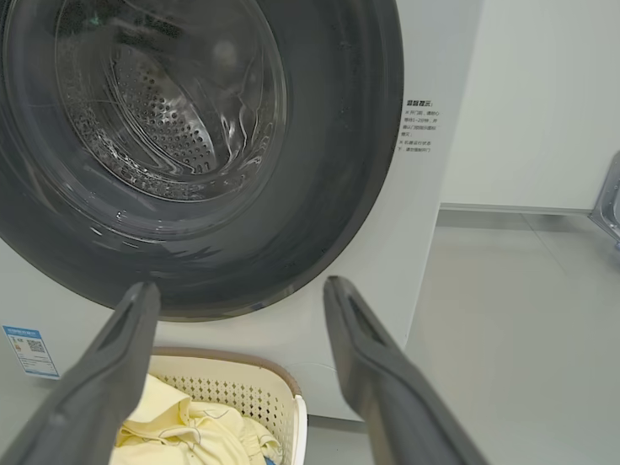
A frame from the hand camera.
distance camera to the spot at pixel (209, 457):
499 millimeters
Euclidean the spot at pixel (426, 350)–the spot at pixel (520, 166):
550 millimeters
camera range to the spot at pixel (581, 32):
932 millimeters
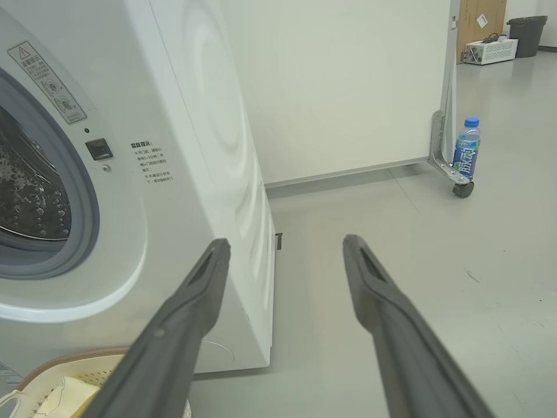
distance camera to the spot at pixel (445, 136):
936 millimeters
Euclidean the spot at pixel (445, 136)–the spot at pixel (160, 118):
947 millimeters
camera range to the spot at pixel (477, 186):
908 millimeters
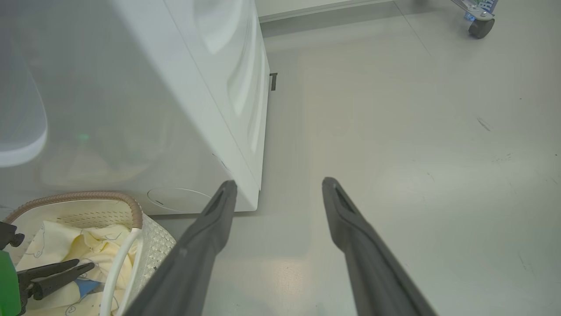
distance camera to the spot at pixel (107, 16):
120 millimeters
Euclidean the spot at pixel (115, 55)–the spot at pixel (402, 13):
876 millimeters
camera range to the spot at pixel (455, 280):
301 millimeters
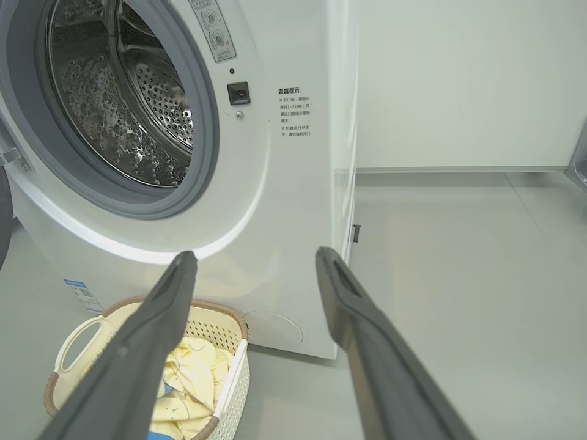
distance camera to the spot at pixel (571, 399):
484 millimeters
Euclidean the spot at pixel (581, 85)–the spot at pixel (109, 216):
1085 millimeters
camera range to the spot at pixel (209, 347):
517 millimeters
